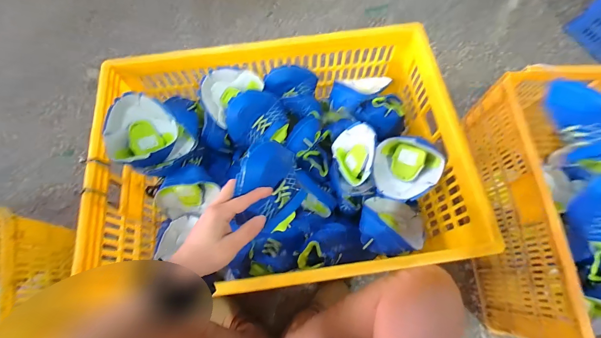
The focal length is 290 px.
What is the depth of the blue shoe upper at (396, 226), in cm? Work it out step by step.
Endpoints: (359, 226), (424, 226)
Real span ~ 13.7 cm
Span in pixels = 424 - 359 = 65 px
Depth = focal length * real span / span in pixels = 290 * 13.7 / 65 = 61.1 cm
